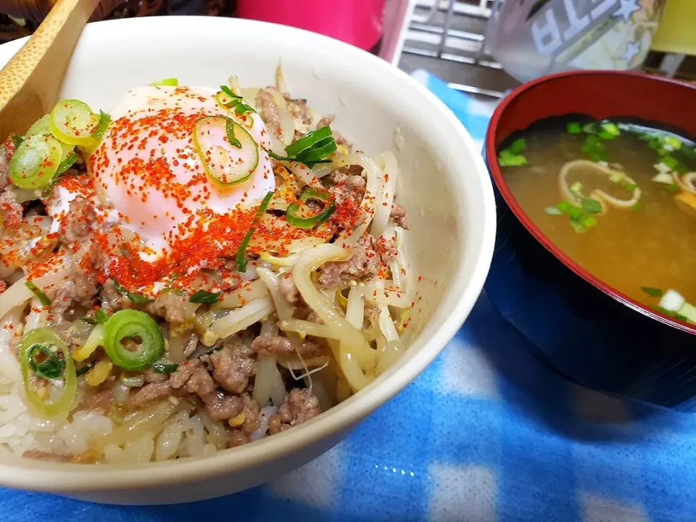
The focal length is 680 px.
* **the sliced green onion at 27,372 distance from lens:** 17 centimetres
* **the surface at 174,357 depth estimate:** 18 centimetres
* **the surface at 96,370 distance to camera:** 17 centimetres
